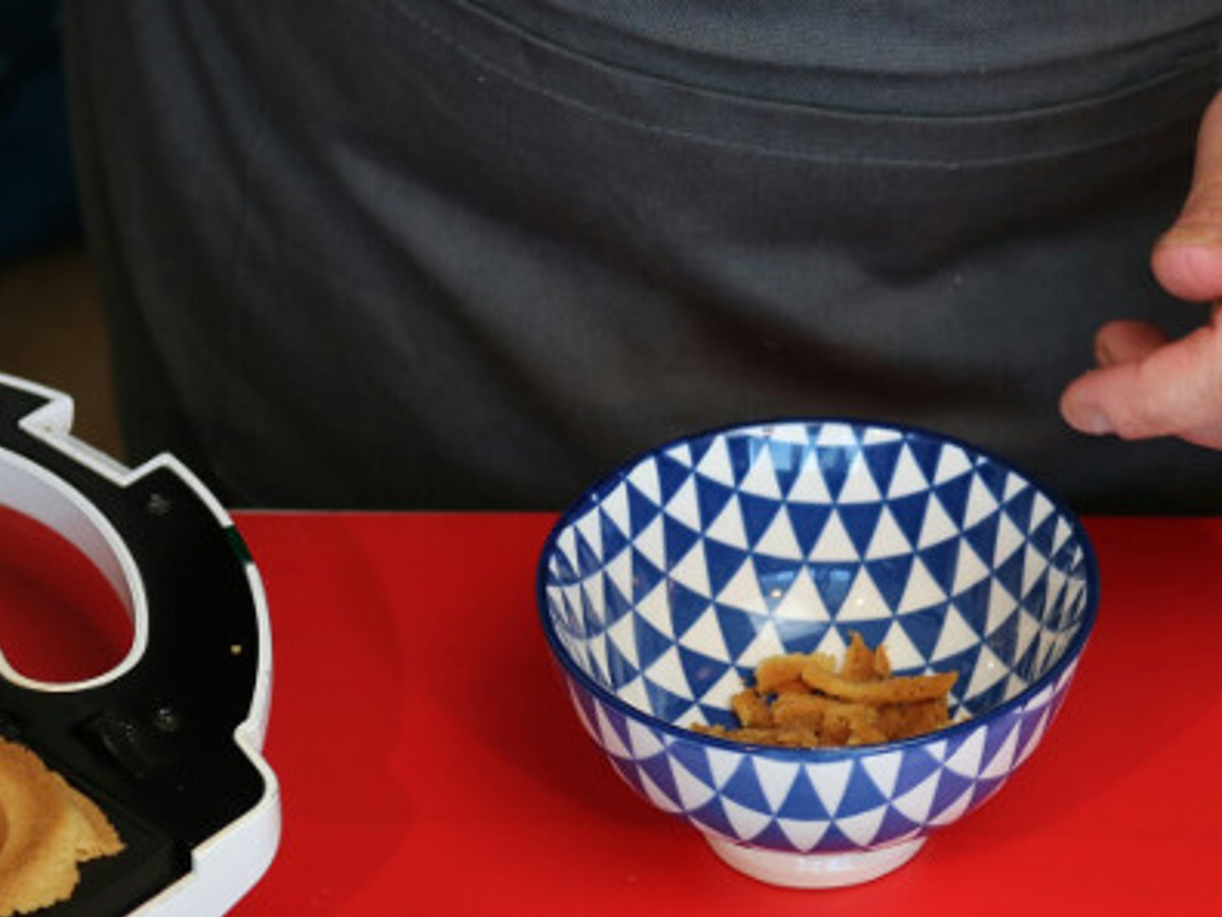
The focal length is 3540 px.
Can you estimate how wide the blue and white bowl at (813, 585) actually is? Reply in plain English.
roughly 12.8 cm
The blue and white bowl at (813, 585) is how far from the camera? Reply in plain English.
Depth: 84.3 cm.
